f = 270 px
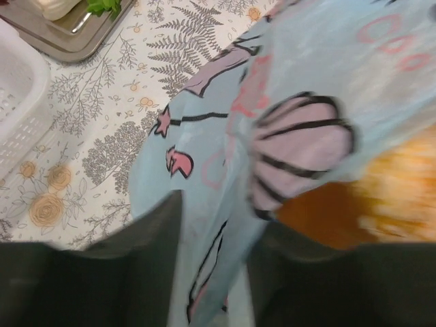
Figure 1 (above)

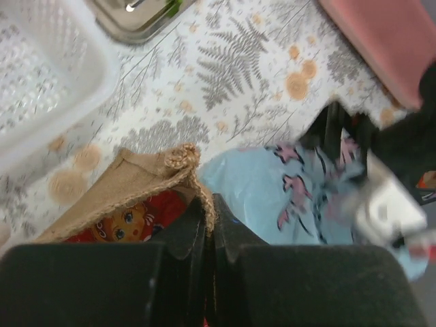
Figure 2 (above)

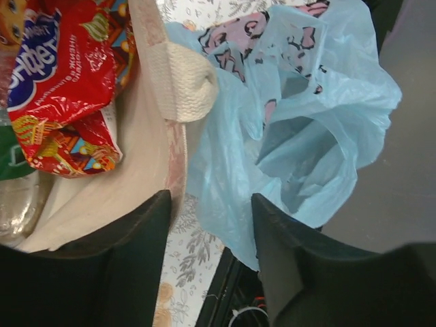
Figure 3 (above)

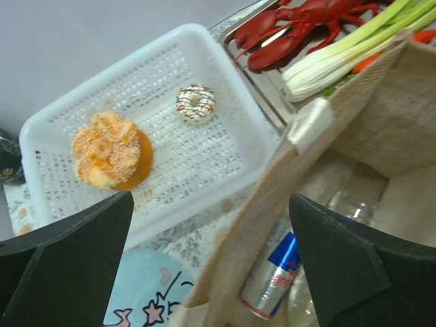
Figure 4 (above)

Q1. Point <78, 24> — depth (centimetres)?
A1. ~41.4 cm.

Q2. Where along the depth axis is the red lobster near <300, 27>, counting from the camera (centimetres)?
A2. ~44.2 cm.

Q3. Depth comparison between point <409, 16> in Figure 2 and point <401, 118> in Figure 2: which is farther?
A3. Point <409, 16> in Figure 2.

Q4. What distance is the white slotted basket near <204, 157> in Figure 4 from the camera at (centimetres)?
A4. ~45.8 cm.

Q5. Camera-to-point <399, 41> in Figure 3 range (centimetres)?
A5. ~42.2 cm.

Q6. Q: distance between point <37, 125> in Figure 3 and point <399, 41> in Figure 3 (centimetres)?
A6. ~51.7 cm.

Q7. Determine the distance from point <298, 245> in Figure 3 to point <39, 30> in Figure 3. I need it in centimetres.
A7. ~28.2 cm.

